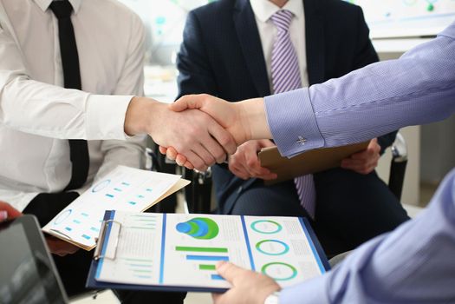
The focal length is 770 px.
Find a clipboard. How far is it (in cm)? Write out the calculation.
Location: (113, 244)
Endpoints: (93, 260), (323, 253)
Size in pixels = √((323 - 93)² + (260 - 253)²) = 230 px
Real size ≈ 32.6 cm
Depth = focal length × real size / size in pixels = 770 × 32.6 / 230 = 109.1 cm
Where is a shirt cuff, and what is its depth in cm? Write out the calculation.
Location: (293, 122)
Endpoints: (282, 93), (303, 151)
Size in pixels = √((303 - 282)² + (151 - 93)²) = 62 px
Real size ≈ 10.7 cm
Depth = focal length × real size / size in pixels = 770 × 10.7 / 62 = 132.9 cm
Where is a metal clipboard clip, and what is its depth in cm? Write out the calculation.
Location: (104, 239)
Endpoints: (100, 258), (113, 220)
Size in pixels = √((113 - 100)² + (258 - 220)²) = 40 px
Real size ≈ 5.6 cm
Depth = focal length × real size / size in pixels = 770 × 5.6 / 40 = 107.8 cm
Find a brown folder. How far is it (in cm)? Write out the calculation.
Location: (306, 161)
Endpoints: (263, 166), (366, 148)
Size in pixels = √((366 - 263)² + (166 - 148)²) = 105 px
Real size ≈ 20.2 cm
Depth = focal length × real size / size in pixels = 770 × 20.2 / 105 = 148.1 cm
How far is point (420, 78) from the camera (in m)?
1.29
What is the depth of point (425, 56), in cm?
131.7
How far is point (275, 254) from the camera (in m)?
1.10
